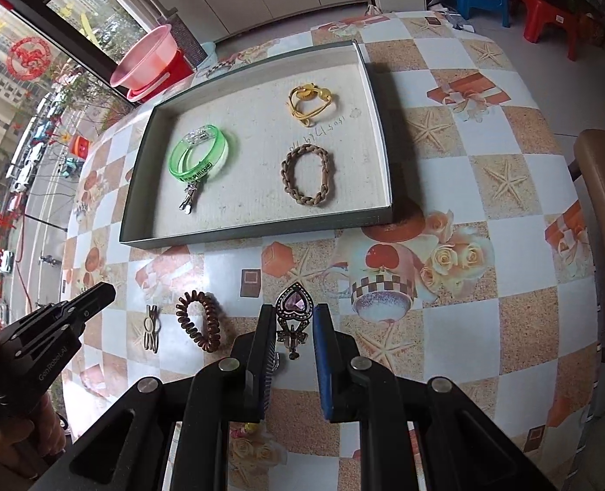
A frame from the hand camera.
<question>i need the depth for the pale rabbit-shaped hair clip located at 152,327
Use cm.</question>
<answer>26.2</answer>
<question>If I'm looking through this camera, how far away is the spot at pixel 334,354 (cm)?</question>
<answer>8.2</answer>
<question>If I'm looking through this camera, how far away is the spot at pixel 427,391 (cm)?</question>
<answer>6.2</answer>
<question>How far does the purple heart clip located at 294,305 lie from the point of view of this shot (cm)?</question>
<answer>12.5</answer>
